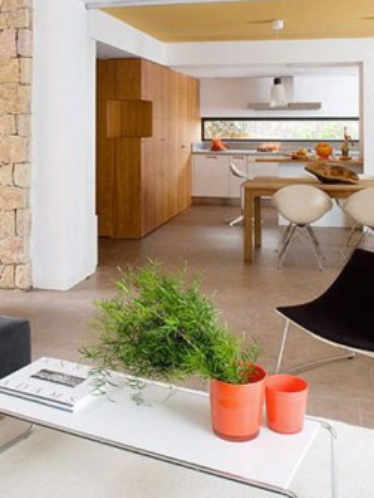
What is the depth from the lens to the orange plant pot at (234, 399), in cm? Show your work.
Edges: (248, 363), (248, 441)
Real size across the line of sight ≈ 22.8 cm
Size in the image = 441 - 363 = 78 px
Focal length ≈ 700 px
Depth = focal length × real size / size in the image = 700 × 22.8 / 78 = 204.6 cm
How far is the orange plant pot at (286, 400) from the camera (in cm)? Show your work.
Edges: (286, 374), (286, 434)
Real size across the line of sight ≈ 18.1 cm
Size in the image = 434 - 374 = 60 px
Depth = focal length × real size / size in the image = 700 × 18.1 / 60 = 211.2 cm
